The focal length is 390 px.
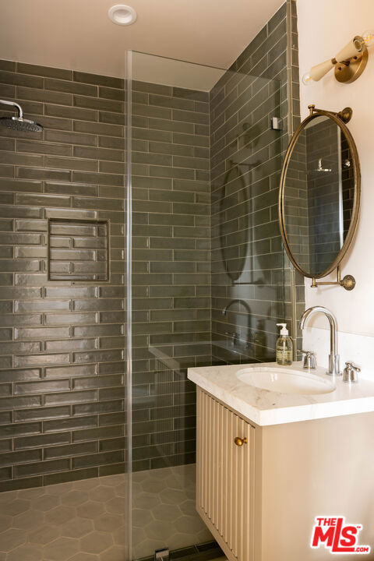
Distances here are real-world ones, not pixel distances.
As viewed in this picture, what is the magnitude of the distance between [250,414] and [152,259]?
0.81m

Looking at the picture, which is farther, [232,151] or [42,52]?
[42,52]

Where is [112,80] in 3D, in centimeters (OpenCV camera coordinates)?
(-51, -137, 264)

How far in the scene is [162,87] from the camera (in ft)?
5.66

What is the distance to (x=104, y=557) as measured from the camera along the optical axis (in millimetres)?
1806

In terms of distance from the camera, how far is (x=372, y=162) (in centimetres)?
145

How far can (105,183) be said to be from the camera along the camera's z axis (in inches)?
103

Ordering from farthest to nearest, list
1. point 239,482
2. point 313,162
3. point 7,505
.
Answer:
point 7,505, point 313,162, point 239,482

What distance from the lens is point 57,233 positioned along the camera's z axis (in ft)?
8.32

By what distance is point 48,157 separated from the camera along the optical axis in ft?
8.23

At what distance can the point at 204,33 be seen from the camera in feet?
7.00

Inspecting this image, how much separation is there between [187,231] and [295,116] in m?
0.80

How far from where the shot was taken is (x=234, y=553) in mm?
1306

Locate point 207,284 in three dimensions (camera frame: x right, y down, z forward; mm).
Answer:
(94, 16, 1768)

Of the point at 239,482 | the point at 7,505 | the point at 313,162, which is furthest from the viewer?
the point at 7,505

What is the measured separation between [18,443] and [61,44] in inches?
96.0

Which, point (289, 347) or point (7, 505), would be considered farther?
point (7, 505)

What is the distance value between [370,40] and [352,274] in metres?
0.87

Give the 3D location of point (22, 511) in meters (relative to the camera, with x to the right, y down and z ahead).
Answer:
(-0.93, 1.31, 2.19)

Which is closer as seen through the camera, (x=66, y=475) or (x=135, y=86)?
(x=135, y=86)

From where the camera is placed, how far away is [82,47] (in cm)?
231

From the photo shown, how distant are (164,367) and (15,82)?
6.70ft

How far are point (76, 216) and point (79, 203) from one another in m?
0.09
